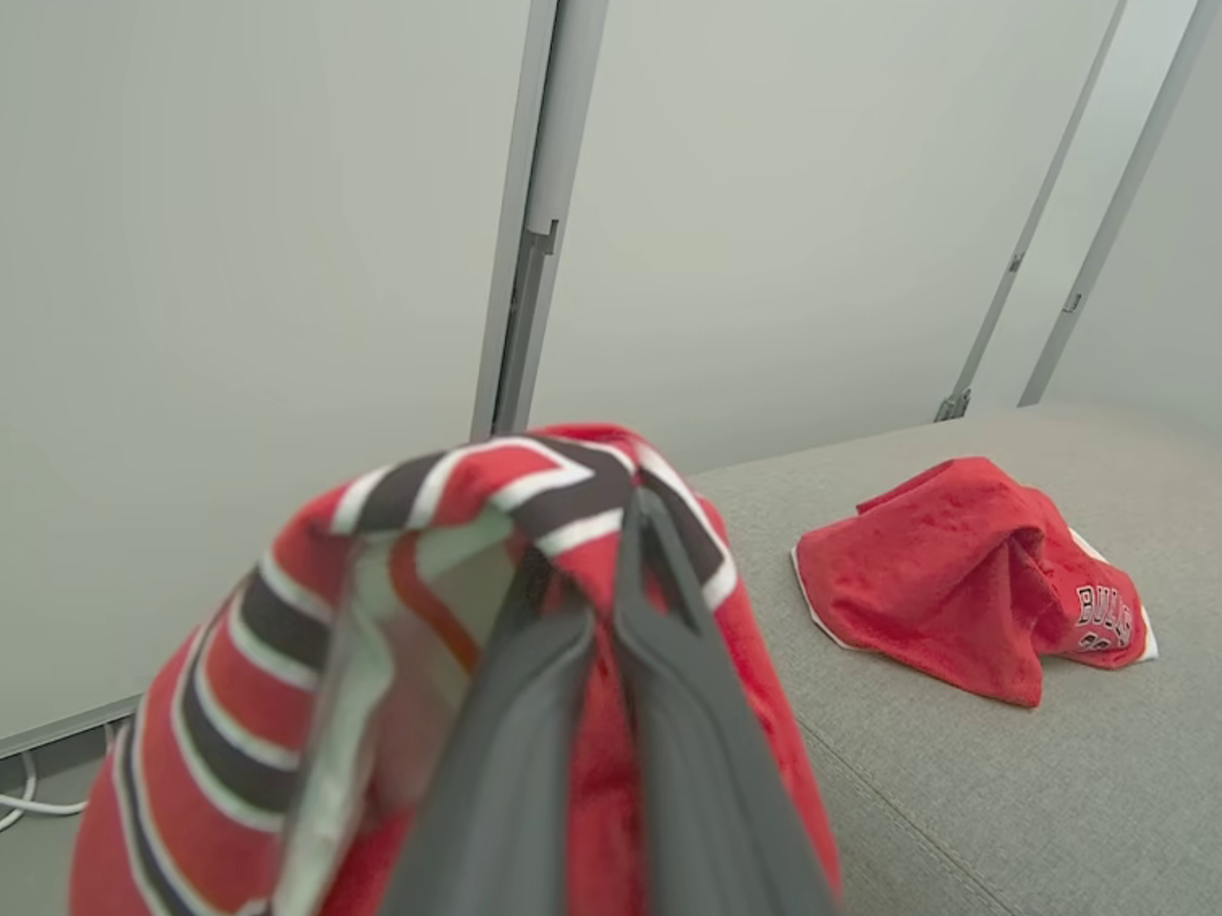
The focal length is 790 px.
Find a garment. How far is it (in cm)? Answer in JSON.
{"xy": [957, 585], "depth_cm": 44.6}
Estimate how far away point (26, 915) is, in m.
0.57
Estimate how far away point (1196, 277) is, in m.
1.19
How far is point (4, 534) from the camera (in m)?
0.54
